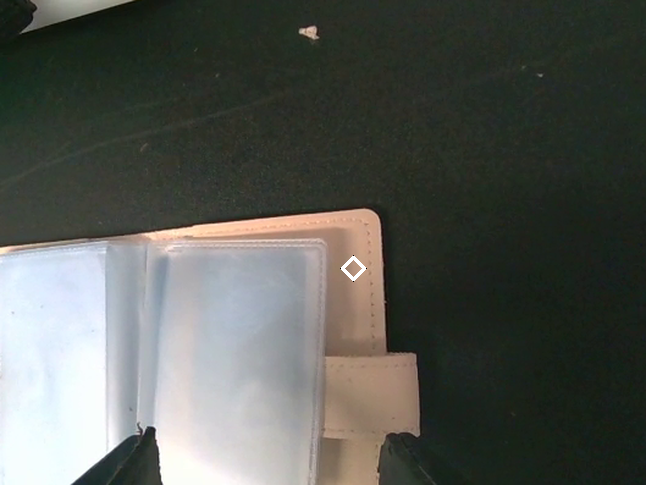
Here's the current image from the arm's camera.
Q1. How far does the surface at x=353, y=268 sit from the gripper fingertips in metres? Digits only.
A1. 0.06

